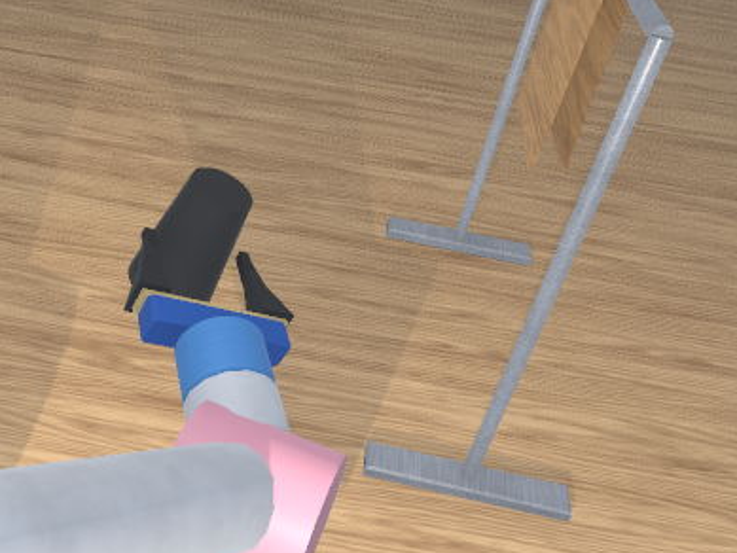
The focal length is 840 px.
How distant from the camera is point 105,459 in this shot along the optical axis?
1.201 feet

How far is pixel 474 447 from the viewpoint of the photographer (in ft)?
2.12

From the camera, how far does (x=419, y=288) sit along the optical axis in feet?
2.90

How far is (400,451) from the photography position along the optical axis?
2.205ft

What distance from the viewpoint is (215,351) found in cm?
53.8

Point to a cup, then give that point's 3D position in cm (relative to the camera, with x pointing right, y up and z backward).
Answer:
(199,231), at (-12.8, 3.4, -62.4)

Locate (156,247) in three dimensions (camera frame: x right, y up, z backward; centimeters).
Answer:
(-16.0, 2.2, -61.8)

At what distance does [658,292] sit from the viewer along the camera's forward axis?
3.197 feet

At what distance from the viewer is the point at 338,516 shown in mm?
620

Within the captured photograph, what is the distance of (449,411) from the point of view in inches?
29.18
